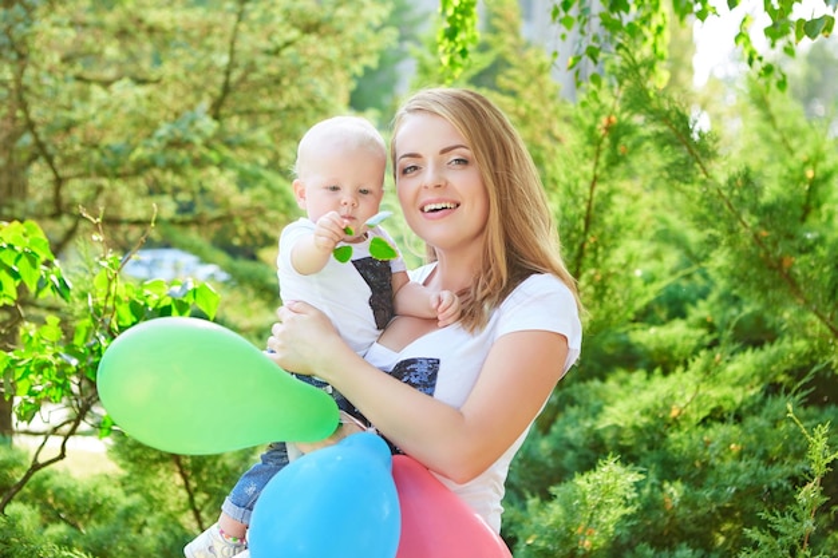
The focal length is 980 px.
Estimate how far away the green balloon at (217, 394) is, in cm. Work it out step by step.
Opposite edges: (100, 400), (335, 402)
Physical size ≈ 37.1 cm
Size in the image = sqrt((335 - 100)^2 + (402 - 400)^2) = 235 px
Depth = focal length * physical size / size in the image = 980 * 37.1 / 235 = 154.7 cm
